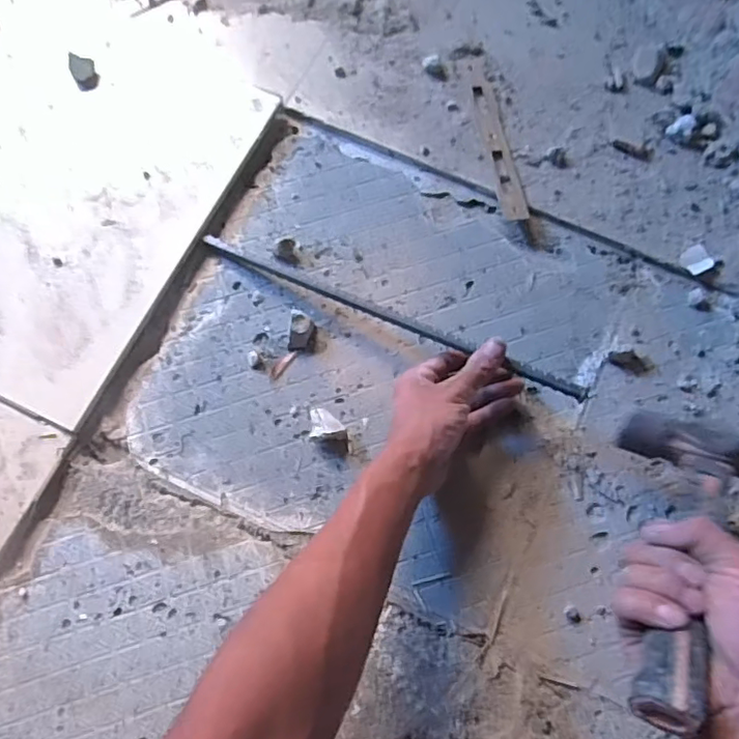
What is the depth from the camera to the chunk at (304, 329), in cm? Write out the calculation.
Edges: (303, 312), (299, 353)
Real size across the view ≈ 3.9 cm
Size in pixels = √((303 - 299)² + (353 - 312)²) = 41 px
Focal length ≈ 600 px
Distance = focal length · real size / size in pixels = 600 · 3.9 / 41 = 57.1 cm
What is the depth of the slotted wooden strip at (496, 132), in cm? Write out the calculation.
Edges: (471, 56), (518, 225)
Real size across the view ≈ 17.9 cm
Size in pixels = √((518 - 471)² + (225 - 56)²) = 175 px
Distance = focal length · real size / size in pixels = 600 · 17.9 / 175 = 61.4 cm
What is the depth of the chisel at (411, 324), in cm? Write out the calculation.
Edges: (203, 242), (585, 396)
Real size across the view ≈ 36.6 cm
Size in pixels = √((585 - 203)² + (396 - 242)²) = 412 px
Distance = focal length · real size / size in pixels = 600 · 36.6 / 412 = 53.3 cm
